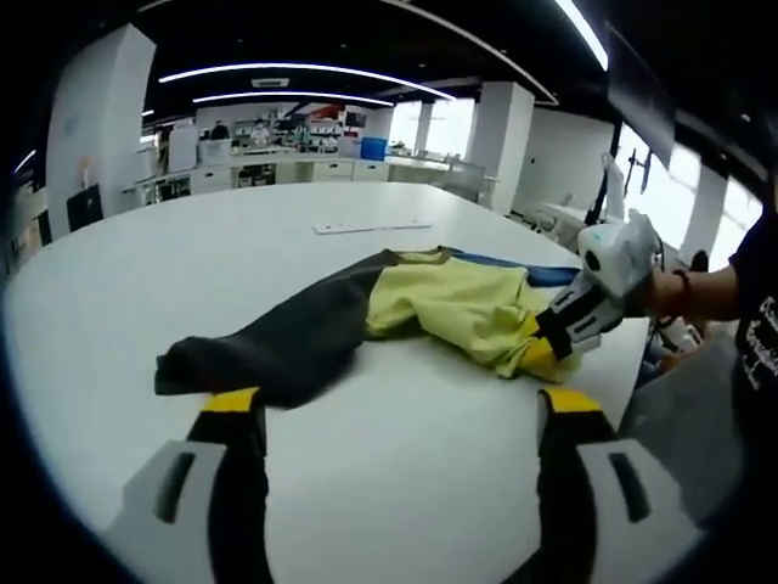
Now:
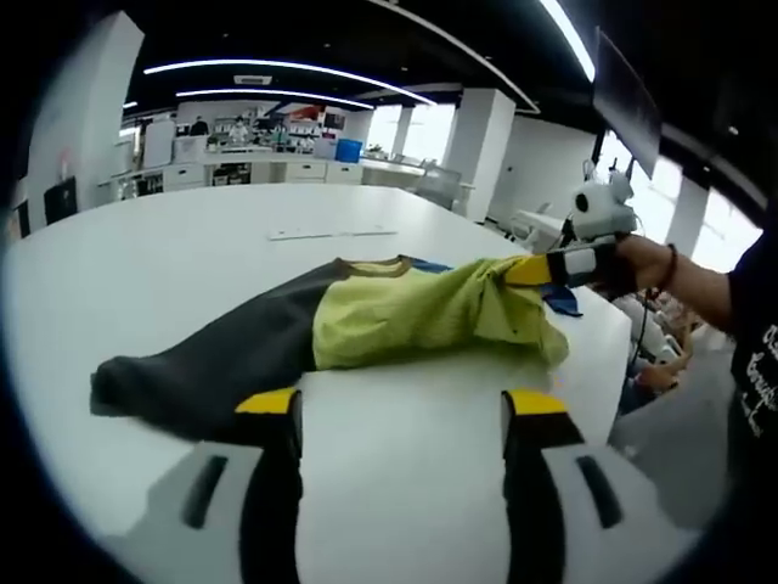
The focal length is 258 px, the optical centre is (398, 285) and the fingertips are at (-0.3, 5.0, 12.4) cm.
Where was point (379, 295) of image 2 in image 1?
[425, 279]
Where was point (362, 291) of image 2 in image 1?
[410, 276]
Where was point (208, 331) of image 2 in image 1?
[278, 311]
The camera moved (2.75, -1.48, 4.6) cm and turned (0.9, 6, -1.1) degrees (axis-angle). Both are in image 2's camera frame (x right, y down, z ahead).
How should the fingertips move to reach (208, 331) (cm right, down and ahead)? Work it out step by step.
Same point in image 1: (278, 311)
Lens distortion: too large to triangulate
Estimated depth ≈ 21.4 cm
Right of the camera ≈ -20.1 cm
Down from the camera ≈ 4.8 cm
Offset = (right, down, depth) - fingertips = (-20.1, 4.8, 21.4) - (-0.3, 5.0, 12.4) = (-19.8, -0.2, 9.0) cm
Between the fingers? no
